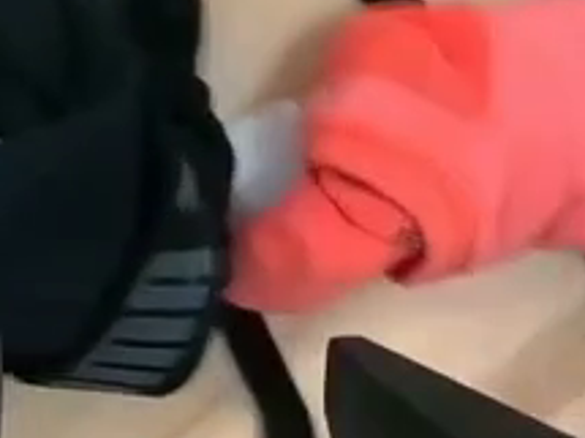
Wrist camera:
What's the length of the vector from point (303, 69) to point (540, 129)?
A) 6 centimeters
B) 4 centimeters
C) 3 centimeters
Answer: A
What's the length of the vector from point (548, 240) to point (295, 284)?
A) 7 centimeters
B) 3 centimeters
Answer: A
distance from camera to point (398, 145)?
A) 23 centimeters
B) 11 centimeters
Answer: A
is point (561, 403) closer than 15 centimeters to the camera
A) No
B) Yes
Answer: A
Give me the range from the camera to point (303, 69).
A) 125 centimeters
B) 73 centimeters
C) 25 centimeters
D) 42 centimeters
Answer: C
